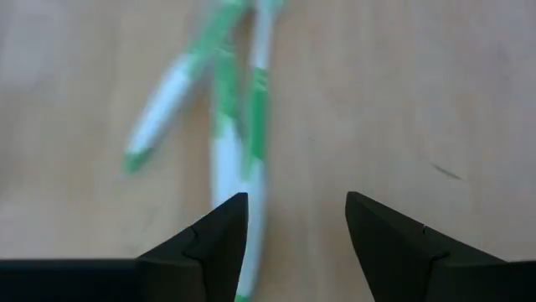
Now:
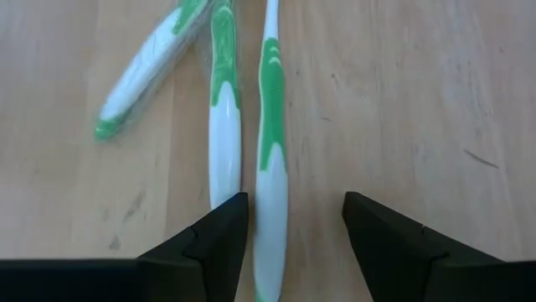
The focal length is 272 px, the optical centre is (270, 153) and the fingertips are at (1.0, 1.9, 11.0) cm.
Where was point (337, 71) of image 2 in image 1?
[321, 97]
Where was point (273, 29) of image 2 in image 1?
[262, 61]
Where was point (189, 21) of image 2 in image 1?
[202, 66]
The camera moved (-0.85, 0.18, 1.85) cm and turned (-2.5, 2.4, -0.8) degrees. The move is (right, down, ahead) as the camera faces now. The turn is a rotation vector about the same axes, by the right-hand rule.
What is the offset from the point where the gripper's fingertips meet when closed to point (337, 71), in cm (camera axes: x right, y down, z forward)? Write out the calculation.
Same point in image 1: (321, 97)
Lens distortion: small
Without the rotation = (321, 97) rotated by (2.5, -2.4, 0.8) degrees = (311, 86)
Parallax in x = 311 − 337 = -26 px
Pixels from centre = 311 − 270 = 41 px
Depth = (focal length × move right − pixels from centre × move ahead) / parallax = (272 × (-0.85) − 41 × 1.85) / (-26) = (-231.2 − 75.85) / (-26) = -307.05 / (-26) = 11.8 cm
Right of the camera = (x − centre x) × depth / focal length = (337 − 270) × 11.8 / 272 = 2.9 cm
Down from the camera = (y − centre y) × depth / focal length = (71 − 153) × 11.8 / 272 = -3.6 cm
Offset = (right, down, depth) − fingertips = (2.9, -3.6, 11.8) − (1.0, 1.9, 11.0) = (1.9, -5.5, 0.8) cm
Between the fingers? no
